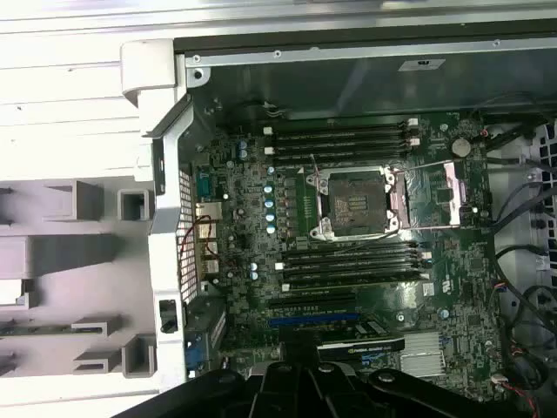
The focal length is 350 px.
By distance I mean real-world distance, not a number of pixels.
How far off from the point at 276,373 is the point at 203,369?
157 mm

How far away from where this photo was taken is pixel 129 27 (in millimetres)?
382

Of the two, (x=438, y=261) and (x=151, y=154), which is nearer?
(x=151, y=154)

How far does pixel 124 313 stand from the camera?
364 mm

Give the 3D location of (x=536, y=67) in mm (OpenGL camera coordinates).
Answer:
(193, 109, -253)

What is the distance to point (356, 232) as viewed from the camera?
0.36 meters

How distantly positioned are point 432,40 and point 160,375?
0.26m

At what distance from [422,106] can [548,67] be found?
0.11 metres

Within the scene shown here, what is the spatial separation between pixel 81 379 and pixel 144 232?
0.17 m

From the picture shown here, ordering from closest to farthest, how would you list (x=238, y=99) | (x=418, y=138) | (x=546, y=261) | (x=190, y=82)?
(x=190, y=82)
(x=238, y=99)
(x=418, y=138)
(x=546, y=261)

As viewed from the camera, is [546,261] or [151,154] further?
[546,261]

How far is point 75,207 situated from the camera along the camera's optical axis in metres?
0.33

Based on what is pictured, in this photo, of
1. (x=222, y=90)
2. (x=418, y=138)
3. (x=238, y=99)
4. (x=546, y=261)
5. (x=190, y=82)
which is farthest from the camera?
(x=546, y=261)

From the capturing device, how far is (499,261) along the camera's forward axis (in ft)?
1.22

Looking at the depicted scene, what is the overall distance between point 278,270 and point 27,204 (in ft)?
0.91

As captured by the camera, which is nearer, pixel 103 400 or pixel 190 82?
pixel 190 82

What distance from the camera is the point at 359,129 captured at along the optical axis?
0.36 meters

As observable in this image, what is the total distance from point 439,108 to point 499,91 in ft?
0.18

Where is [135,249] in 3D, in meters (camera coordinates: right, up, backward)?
(-0.151, -0.038, -0.367)

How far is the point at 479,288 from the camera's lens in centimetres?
36.0

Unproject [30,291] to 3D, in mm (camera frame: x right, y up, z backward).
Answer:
(-257, -81, -356)

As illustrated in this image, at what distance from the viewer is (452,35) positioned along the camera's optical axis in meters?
0.21

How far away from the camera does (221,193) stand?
0.36 m
